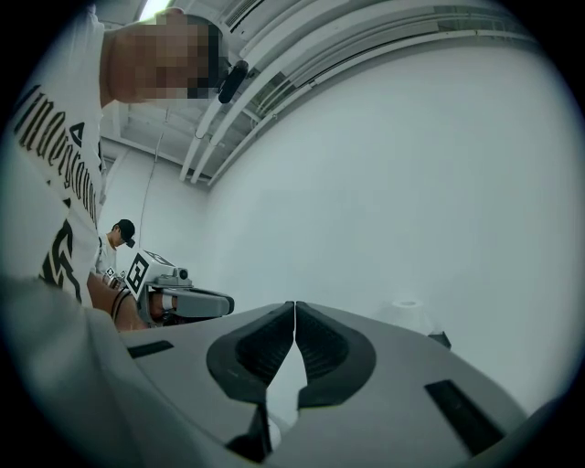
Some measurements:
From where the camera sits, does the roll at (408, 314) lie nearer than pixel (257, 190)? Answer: Yep.
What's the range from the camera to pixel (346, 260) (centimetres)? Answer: Approx. 42.1 centimetres.
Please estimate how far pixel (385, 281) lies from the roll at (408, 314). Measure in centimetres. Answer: Approx. 11.2 centimetres.
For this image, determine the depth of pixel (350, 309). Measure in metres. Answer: Approx. 0.373 metres.
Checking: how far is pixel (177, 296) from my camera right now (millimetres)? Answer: Approx. 143 millimetres.
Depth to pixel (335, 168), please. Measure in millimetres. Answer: Approx. 525 millimetres.
